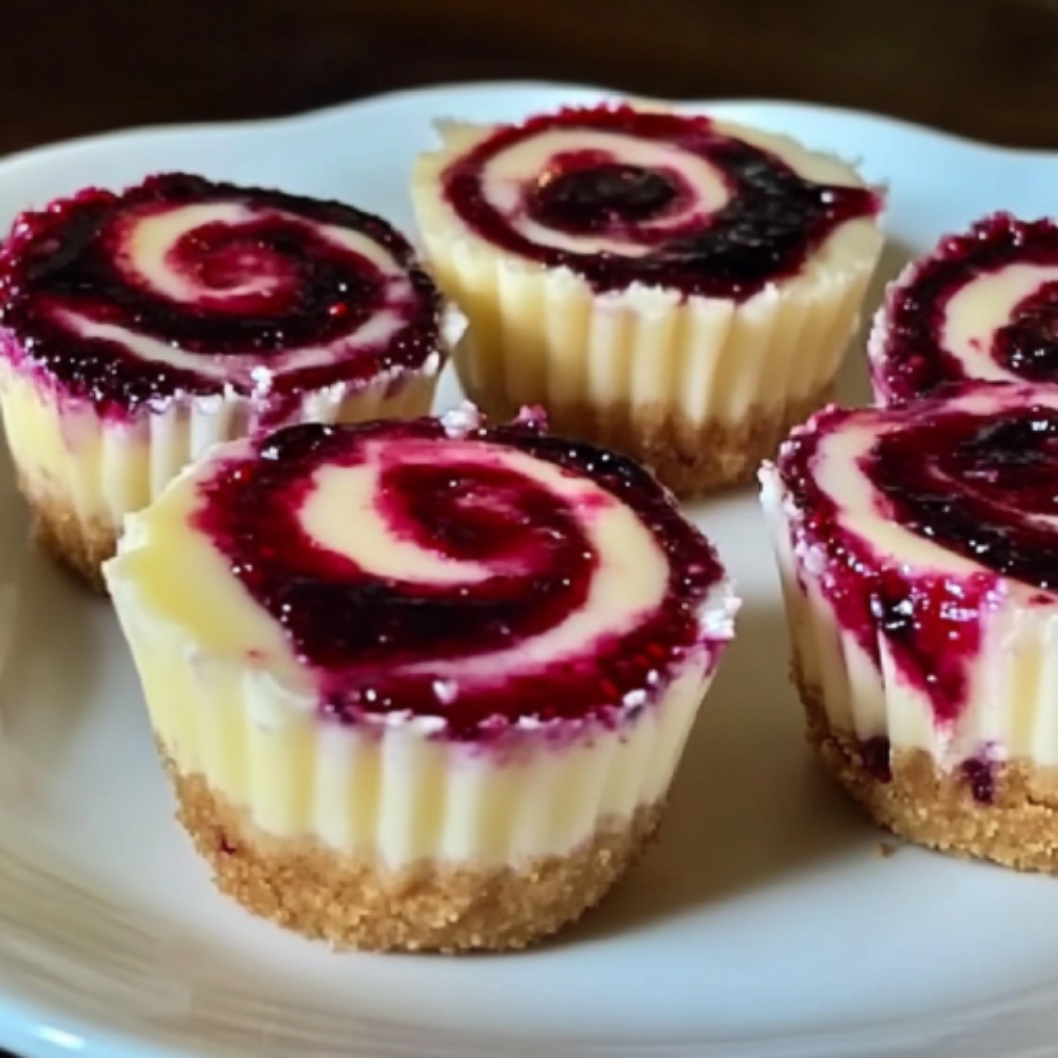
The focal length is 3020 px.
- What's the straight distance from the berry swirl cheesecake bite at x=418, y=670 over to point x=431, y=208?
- 0.121 m
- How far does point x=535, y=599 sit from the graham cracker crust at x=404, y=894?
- 0.032 m
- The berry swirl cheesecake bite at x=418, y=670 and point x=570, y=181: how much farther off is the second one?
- 0.112 m
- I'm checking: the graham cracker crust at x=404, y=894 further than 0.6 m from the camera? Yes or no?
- No
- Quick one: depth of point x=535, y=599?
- 0.306 m
